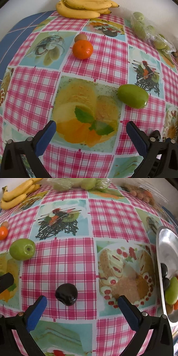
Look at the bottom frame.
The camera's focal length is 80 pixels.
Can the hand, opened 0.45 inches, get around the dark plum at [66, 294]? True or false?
false
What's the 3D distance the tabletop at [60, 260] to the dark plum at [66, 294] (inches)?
2.1 inches
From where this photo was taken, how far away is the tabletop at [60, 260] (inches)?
4.7 inches
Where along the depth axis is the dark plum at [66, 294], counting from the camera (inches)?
3.6 inches
